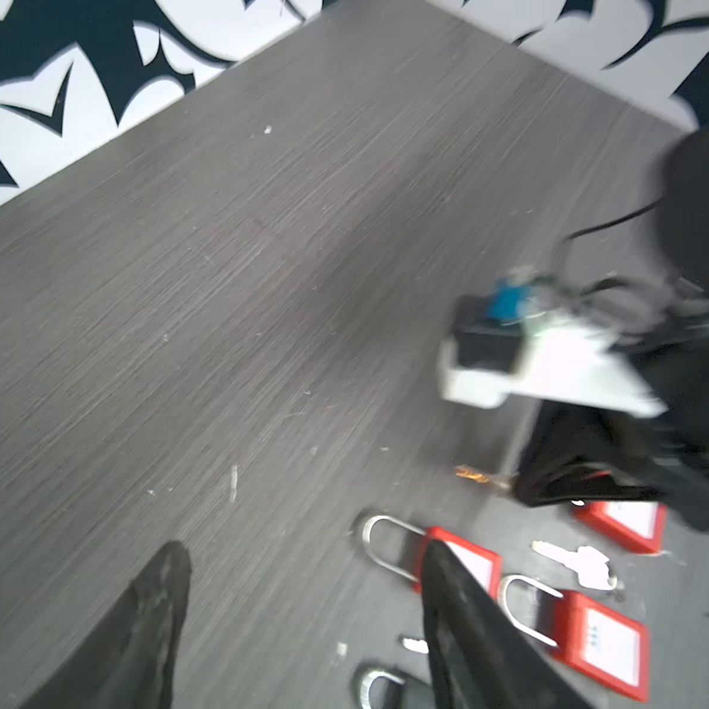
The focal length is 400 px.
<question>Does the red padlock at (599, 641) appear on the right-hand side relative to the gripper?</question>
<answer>yes</answer>
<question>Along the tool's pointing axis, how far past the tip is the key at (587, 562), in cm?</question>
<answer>It's 11.8 cm.</answer>
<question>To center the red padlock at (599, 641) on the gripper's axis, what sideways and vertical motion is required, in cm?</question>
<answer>The gripper should go 18.2 cm to the right and 17.4 cm down.</answer>
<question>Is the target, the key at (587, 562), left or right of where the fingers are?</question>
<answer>Right, as far as I can tell.</answer>
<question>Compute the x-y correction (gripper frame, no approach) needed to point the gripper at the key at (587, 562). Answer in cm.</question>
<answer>The alignment correction needed for the key at (587, 562) in the gripper's frame is 20.2 cm to the right and 16.8 cm down.</answer>
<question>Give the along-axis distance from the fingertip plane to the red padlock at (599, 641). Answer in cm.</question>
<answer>I'd say 7.4 cm.</answer>
